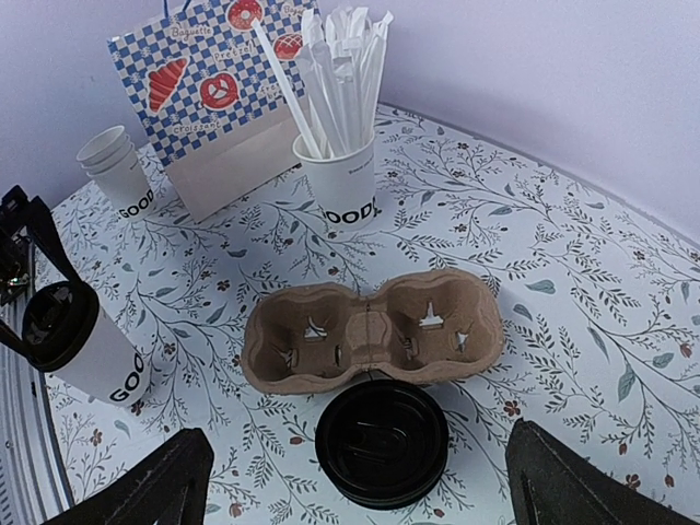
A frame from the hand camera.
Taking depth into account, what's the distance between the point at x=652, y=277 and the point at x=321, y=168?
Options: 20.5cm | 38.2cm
38.2cm
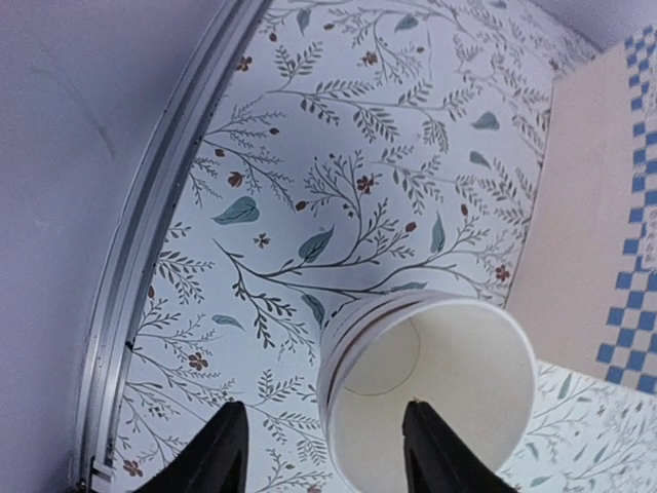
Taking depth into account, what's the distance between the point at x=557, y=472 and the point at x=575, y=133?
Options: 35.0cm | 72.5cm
35.0cm
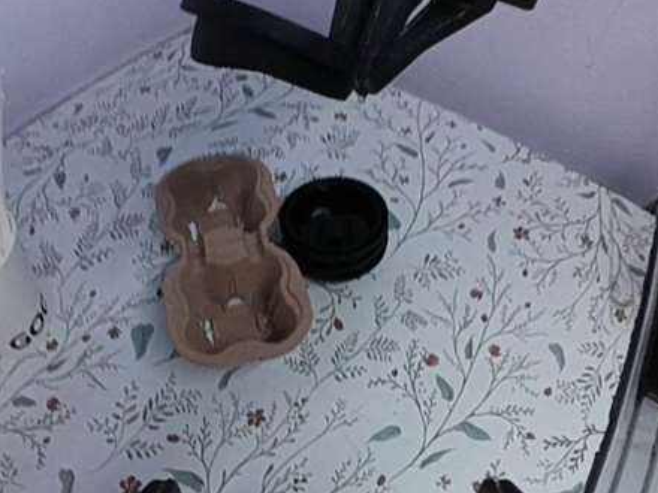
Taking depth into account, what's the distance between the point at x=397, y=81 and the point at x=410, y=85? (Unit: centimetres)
2.1cm.
